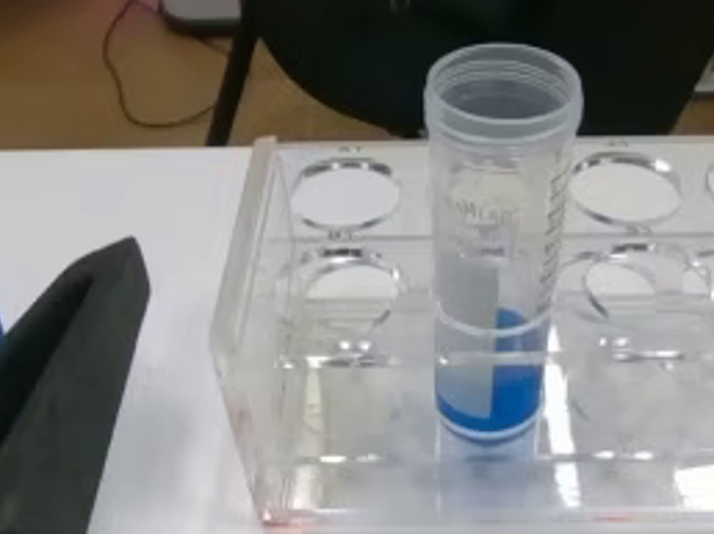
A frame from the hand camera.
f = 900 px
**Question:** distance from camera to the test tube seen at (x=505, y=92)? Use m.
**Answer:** 0.174

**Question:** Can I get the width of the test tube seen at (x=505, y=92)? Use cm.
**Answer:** 2.6

